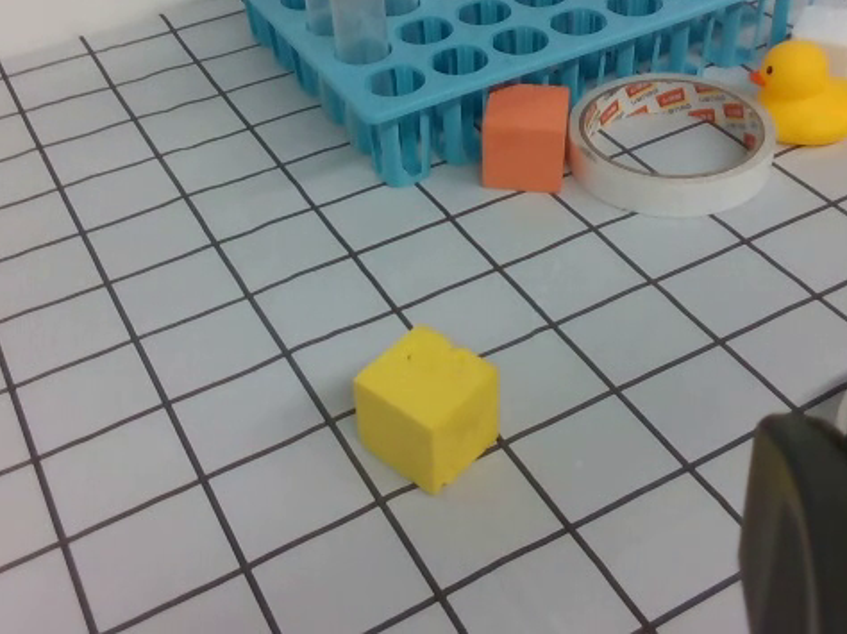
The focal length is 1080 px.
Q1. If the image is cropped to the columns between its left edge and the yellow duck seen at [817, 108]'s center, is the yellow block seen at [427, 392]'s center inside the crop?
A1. yes

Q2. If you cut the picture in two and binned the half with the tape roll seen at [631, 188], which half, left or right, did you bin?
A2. right

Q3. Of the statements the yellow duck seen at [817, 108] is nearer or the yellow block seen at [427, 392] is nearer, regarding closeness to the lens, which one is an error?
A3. the yellow duck is nearer

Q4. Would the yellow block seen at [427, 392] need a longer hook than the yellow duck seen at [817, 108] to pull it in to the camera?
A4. no

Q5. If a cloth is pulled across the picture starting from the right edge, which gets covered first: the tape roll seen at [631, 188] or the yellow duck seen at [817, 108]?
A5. the yellow duck

